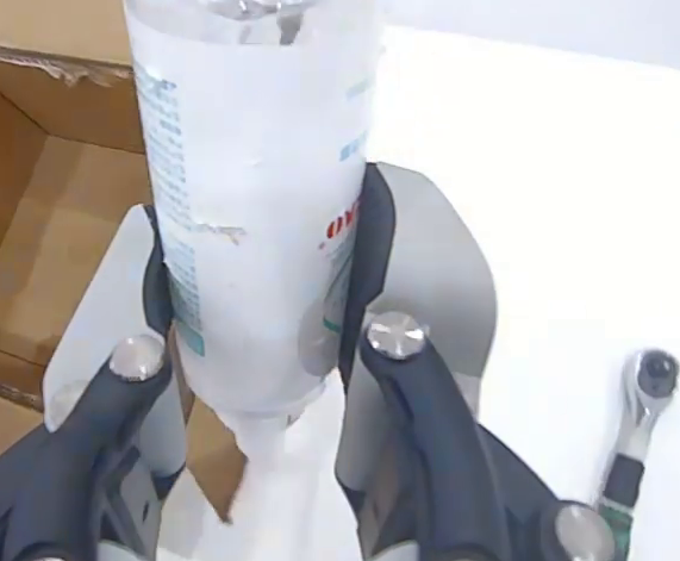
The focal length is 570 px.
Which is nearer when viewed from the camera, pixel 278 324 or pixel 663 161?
pixel 278 324

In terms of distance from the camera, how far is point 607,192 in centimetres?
48.6

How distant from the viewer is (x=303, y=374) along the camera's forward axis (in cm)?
12.0

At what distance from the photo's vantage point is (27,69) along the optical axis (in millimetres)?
410

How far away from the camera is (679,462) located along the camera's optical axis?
1.467 ft

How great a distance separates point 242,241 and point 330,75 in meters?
0.03

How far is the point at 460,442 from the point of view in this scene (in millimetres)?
79

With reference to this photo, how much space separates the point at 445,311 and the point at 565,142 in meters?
0.45

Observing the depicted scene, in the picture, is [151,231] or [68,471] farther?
[151,231]

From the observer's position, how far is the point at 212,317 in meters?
0.11

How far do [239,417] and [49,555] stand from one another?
6.4 centimetres

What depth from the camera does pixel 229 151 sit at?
8.3 centimetres

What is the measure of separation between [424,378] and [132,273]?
55 millimetres

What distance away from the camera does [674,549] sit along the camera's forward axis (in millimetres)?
438

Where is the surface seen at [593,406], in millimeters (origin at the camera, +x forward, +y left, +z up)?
(459, -184, -95)

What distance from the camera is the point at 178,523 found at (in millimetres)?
466

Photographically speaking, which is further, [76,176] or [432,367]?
[76,176]

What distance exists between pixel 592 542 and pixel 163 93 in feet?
0.26

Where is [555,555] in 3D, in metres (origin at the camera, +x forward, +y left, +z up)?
(0.074, -0.025, -0.032)

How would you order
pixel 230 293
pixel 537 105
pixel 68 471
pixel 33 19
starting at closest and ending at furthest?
1. pixel 68 471
2. pixel 230 293
3. pixel 33 19
4. pixel 537 105

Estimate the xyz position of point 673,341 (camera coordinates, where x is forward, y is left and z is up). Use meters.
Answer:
(0.463, -0.249, -0.048)

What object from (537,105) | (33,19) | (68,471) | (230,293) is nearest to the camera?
(68,471)
